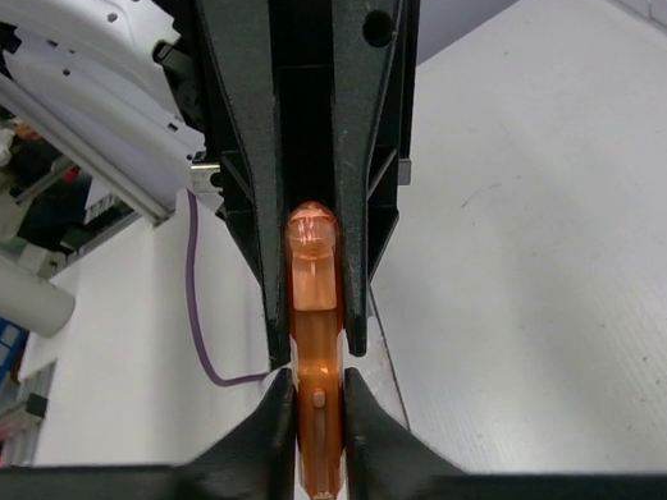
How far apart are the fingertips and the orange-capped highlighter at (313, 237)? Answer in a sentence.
Measured from the fingertips, the orange-capped highlighter is 5.1cm away.
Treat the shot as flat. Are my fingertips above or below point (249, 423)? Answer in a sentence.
In the shot, the fingertips are above point (249, 423).
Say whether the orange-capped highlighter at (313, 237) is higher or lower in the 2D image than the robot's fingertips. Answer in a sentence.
In the 2D image, the orange-capped highlighter at (313, 237) appears higher than the robot's fingertips.
